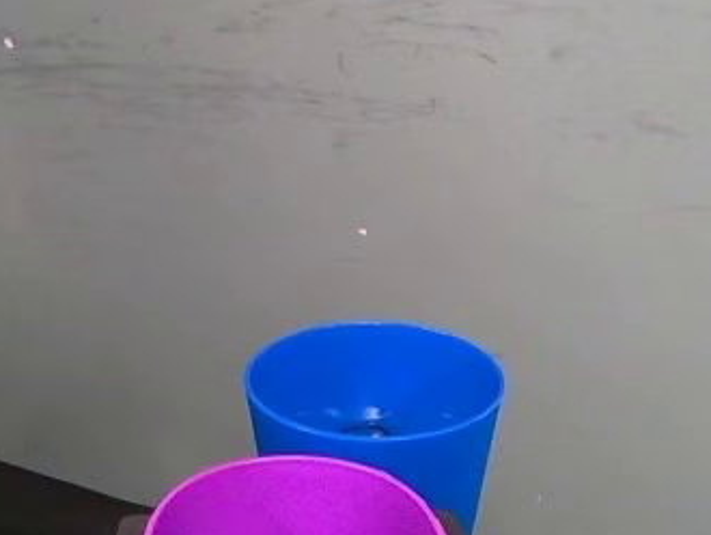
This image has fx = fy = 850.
From this vantage point, how far off is pixel (552, 126) (centimetres)? 58.1
Please report the distance between the lens and pixel (20, 406). (Unit: centimetres) 89.6
What's the camera depth reading for pixel (37, 488) (centimetres)? 43.8
Tell me how far into the scene pixel (347, 169) sits, measured from the camera. (Unit: centimetres) 64.1
What's the as-the-crow-flies distance from pixel (347, 169) to pixel (552, 126) (centimetres)? 14.8
If you stretched a string from pixel (37, 488) straight to pixel (429, 11), how long would it be (centimetres)? 38.8
